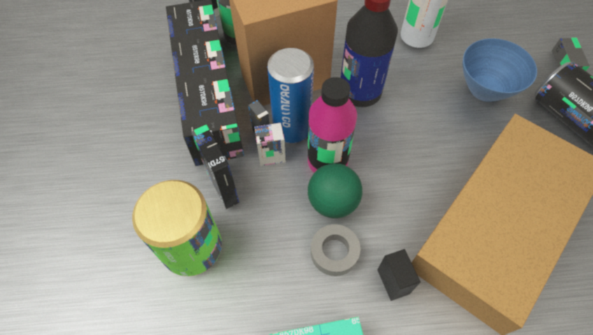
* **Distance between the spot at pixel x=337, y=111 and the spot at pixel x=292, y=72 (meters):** 0.07
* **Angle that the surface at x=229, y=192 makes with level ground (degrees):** 90
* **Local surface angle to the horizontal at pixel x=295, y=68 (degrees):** 0
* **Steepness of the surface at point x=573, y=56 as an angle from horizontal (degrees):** 1
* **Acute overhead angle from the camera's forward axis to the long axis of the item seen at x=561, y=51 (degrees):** 1
